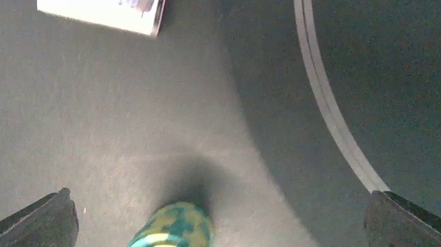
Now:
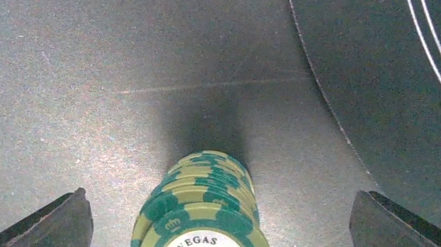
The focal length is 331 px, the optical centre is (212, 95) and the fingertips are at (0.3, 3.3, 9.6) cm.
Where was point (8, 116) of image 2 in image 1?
[35, 175]
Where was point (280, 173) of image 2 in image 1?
[234, 219]
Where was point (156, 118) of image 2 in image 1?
[142, 179]
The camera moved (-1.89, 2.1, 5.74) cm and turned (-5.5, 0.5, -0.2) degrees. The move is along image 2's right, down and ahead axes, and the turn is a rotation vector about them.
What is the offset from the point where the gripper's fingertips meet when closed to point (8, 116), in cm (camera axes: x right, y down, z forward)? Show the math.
Same point in image 1: (35, 175)
Lens distortion: small
Corrected for the turn = (35, 175) rotated by (5.5, -0.5, 0.2) degrees = (34, 142)
Parallax in x = 34 - 8 = 26 px
Pixels from centre = 34 - 212 = -178 px
Depth = (focal length · move right - pixels from centre · move ahead) / parallax = (331 · (-1.89) - (-178) · 5.74) / 26 = (-625.59 - (-1021.72)) / 26 = 396.13 / 26 = 15.2 cm
Right of the camera = (x - centre x) · depth / focal length = (8 - 212) · 15.2 / 331 = -9.4 cm
Down from the camera = (y - centre y) · depth / focal length = (116 - 95) · 15.2 / 331 = 1.0 cm
From the fingertips = (right, down, depth) - fingertips = (-9.4, 1.0, 15.2) - (0.3, 3.3, 9.6) = (-9.7, -2.3, 5.6) cm
Between the fingers? no
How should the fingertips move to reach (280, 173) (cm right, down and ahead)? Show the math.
Same point in image 1: (234, 219)
Lens distortion: small
Corrected for the turn = (234, 219) rotated by (5.5, -0.5, 0.2) degrees = (230, 184)
Parallax in x = 230 - 280 = -50 px
Pixels from centre = 230 - 212 = 18 px
Depth = (focal length · move right - pixels from centre · move ahead) / parallax = (331 · (-1.89) - 18 · 5.74) / (-50) = (-625.59 - 103.32) / (-50) = -728.91 / (-50) = 14.6 cm
Right of the camera = (x - centre x) · depth / focal length = (280 - 212) · 14.6 / 331 = 3.0 cm
Down from the camera = (y - centre y) · depth / focal length = (173 - 95) · 14.6 / 331 = 3.4 cm
From the fingertips = (right, down, depth) - fingertips = (3.0, 3.4, 14.6) - (0.3, 3.3, 9.6) = (2.7, 0.1, 5.0) cm
Between the fingers? no
